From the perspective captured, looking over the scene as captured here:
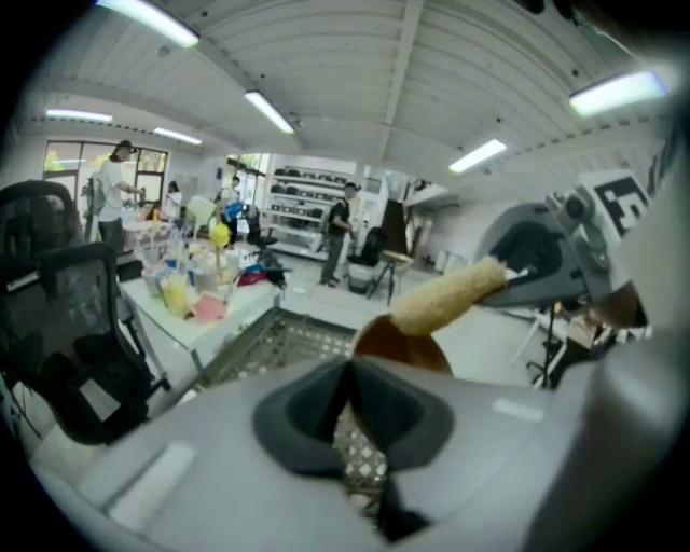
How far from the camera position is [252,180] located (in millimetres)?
4299

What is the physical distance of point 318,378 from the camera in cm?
7.7

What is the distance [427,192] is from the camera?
13.874 ft

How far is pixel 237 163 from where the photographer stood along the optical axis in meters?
4.082

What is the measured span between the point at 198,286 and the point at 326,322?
0.519 m

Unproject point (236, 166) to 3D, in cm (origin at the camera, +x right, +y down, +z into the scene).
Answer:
(-362.3, -359.8, 413.9)

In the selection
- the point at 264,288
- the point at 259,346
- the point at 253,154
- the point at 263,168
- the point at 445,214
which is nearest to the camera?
the point at 259,346

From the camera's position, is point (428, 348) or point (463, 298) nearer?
point (463, 298)

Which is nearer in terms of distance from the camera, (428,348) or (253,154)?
(428,348)

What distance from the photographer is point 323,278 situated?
2807mm

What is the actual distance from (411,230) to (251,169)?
5.544 m

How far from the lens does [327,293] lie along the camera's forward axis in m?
2.392

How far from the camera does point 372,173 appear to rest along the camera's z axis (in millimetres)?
3917

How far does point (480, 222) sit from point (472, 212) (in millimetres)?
436

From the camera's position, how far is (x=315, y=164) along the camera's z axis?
3.678 metres

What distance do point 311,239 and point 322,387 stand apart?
391.1 cm

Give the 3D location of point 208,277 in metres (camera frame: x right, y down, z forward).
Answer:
(-0.478, 0.007, 0.462)
